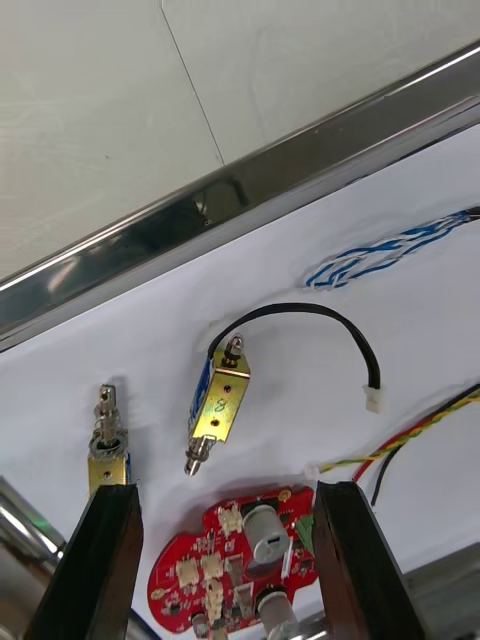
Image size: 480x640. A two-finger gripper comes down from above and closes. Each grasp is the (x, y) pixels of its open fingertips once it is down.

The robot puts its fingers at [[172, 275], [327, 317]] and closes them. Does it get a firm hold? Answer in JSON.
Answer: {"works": false, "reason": "misses"}

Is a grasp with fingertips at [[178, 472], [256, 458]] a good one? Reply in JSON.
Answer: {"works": false, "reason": "slips"}

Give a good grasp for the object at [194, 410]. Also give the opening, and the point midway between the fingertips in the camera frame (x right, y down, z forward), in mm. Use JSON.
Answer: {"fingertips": [[162, 397], [252, 417]], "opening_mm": 37, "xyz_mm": [-8, 37, 150]}

